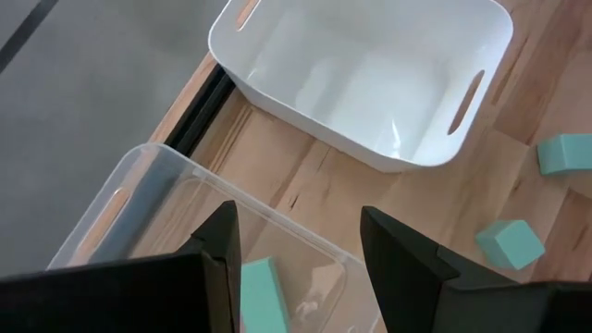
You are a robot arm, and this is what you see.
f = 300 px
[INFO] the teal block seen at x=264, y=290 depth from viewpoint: 9 inches
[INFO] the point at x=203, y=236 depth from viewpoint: 3 inches
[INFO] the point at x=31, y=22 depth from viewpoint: 46 inches
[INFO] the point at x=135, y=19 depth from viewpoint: 45 inches
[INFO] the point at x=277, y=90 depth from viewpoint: 12 inches
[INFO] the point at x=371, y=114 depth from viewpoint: 11 inches
